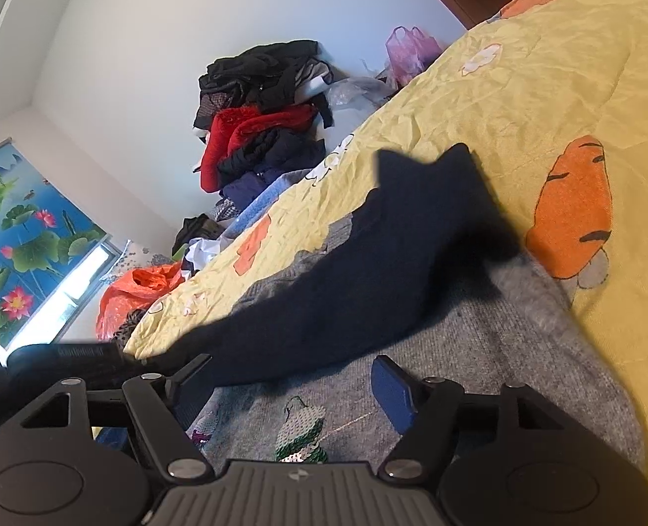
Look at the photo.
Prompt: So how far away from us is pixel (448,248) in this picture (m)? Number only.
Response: 0.17

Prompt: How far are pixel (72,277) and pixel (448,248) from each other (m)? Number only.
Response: 2.65

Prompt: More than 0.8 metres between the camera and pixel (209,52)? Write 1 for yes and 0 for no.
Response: 1

